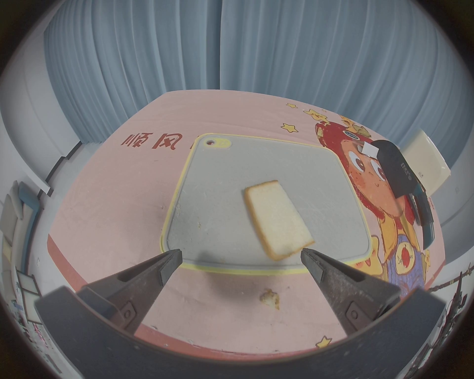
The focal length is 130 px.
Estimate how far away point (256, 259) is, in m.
0.111
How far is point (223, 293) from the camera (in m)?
0.095
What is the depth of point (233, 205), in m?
0.141
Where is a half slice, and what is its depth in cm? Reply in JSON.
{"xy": [277, 219], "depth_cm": 12.1}
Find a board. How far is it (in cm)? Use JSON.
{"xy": [218, 206], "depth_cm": 13.9}
